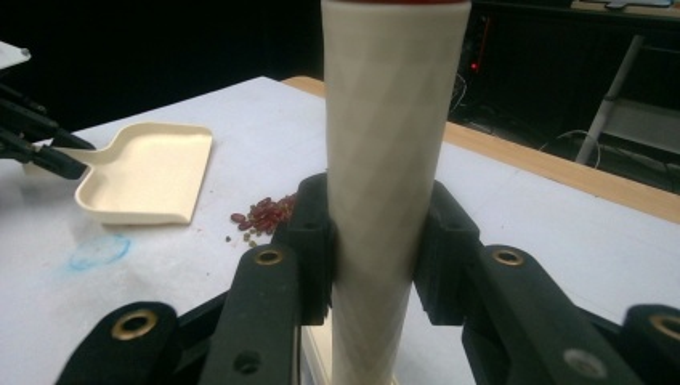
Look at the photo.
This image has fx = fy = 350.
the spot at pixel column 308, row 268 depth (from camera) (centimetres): 8.0
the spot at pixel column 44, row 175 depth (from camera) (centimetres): 41.1
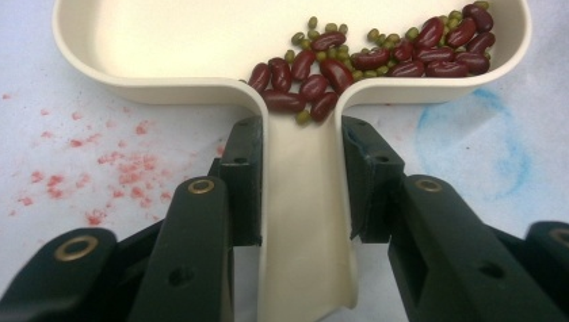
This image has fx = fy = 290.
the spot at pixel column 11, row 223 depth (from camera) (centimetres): 10.1
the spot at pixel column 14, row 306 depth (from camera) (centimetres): 3.8
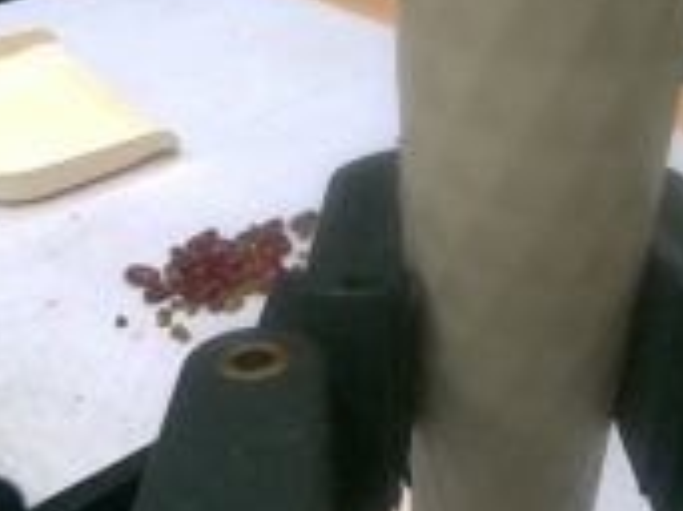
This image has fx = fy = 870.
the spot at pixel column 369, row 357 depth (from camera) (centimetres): 8.0
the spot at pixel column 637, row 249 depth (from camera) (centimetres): 8.0
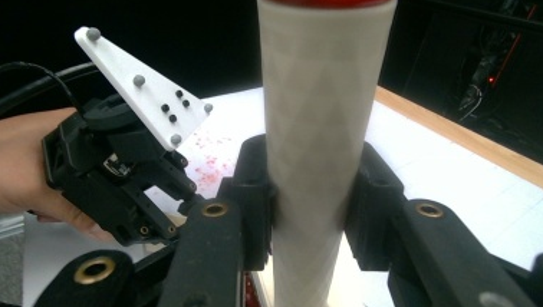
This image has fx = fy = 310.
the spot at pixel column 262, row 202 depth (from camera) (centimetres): 7.9
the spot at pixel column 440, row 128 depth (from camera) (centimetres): 49.5
